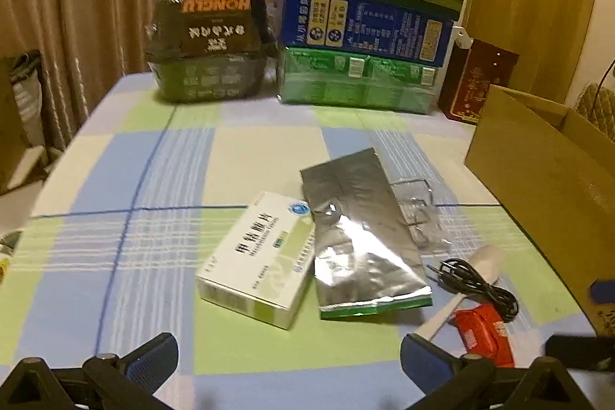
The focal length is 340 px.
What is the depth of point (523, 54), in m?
0.65
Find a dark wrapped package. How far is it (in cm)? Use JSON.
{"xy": [209, 58], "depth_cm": 43.2}
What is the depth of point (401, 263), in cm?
25.0
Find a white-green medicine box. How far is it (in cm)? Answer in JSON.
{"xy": [259, 258], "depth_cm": 25.5}
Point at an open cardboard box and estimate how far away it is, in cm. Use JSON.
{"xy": [571, 209], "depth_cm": 27.3}
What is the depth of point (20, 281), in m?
0.24
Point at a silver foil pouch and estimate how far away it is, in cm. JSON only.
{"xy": [358, 236], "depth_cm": 26.4}
